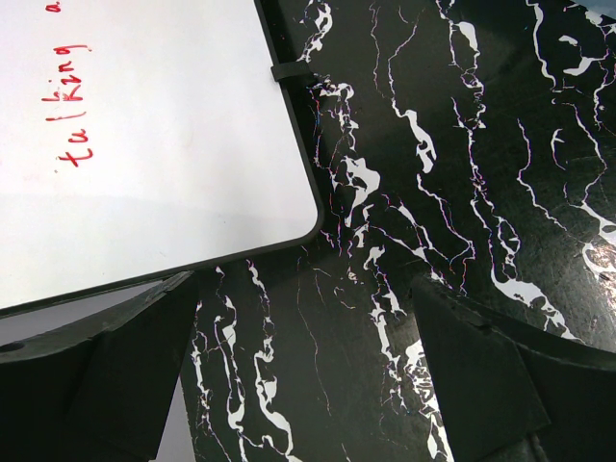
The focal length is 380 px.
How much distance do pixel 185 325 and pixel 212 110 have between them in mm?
207

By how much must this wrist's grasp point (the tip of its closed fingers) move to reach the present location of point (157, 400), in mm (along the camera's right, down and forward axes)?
(-44, 31, -37)

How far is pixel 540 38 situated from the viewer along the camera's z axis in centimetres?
25.4

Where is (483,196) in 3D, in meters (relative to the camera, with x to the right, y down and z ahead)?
(0.123, -0.027, 0.264)

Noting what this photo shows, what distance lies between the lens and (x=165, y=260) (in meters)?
0.257

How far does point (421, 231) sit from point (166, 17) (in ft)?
0.897

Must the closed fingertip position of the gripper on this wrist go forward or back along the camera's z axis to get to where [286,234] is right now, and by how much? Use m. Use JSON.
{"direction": "forward", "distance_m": 0.128}

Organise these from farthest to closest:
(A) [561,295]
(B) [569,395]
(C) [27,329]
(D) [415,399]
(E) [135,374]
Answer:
(C) [27,329] > (D) [415,399] > (A) [561,295] > (E) [135,374] > (B) [569,395]

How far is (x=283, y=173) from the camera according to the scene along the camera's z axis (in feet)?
0.950

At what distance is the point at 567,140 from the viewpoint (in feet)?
0.799

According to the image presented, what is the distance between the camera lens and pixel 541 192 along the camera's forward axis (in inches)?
9.77

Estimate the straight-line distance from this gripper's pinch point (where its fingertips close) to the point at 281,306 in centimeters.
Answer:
18.7

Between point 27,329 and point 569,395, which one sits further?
point 27,329

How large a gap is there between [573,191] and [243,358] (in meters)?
0.291

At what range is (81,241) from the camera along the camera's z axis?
25.1cm

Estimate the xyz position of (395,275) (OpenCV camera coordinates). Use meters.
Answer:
(0.066, 0.032, 0.288)

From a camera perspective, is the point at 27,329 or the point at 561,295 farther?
the point at 27,329

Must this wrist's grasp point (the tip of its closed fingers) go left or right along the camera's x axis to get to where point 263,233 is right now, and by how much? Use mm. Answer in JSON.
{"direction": "left", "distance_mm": 32}

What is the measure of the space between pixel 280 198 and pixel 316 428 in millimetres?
190

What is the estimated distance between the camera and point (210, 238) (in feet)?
0.875

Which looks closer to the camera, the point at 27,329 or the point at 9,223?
the point at 9,223

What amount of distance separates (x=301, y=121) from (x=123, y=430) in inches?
11.27

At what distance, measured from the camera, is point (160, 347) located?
4.47 inches

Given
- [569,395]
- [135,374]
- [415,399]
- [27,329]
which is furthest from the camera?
[27,329]

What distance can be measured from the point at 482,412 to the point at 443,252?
193 mm

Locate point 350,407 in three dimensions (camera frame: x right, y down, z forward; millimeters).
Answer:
(33, 137, 296)

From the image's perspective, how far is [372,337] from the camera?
11.49 inches
